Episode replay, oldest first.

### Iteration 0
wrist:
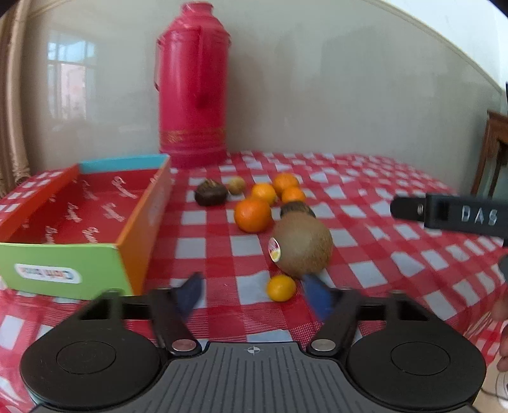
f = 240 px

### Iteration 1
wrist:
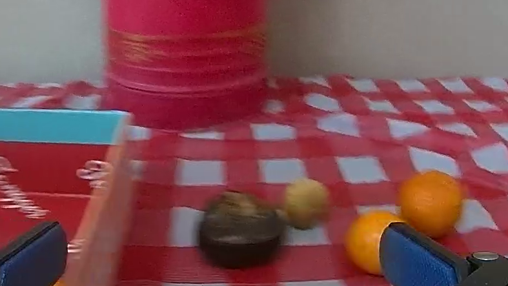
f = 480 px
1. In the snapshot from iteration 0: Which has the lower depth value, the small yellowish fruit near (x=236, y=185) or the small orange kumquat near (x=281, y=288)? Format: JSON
{"estimate": "small orange kumquat"}

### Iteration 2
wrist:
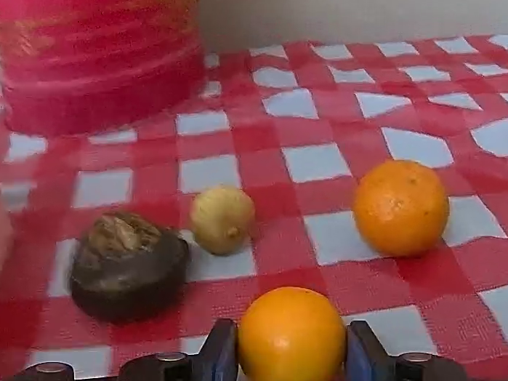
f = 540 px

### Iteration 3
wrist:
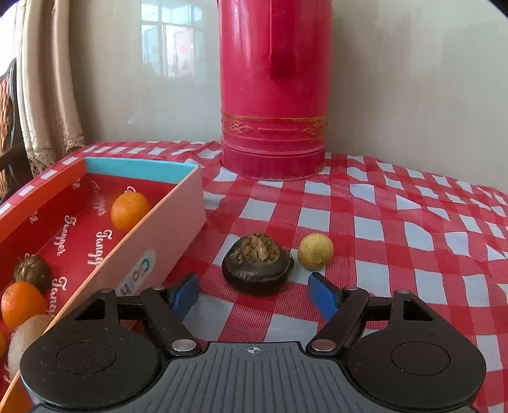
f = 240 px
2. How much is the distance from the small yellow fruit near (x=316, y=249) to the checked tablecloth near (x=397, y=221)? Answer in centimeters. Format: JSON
{"estimate_cm": 11.7}
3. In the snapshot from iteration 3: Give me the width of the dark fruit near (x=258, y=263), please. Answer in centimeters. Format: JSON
{"estimate_cm": 4.2}
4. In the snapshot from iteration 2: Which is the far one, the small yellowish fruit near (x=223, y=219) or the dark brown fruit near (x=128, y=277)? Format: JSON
{"estimate": "small yellowish fruit"}
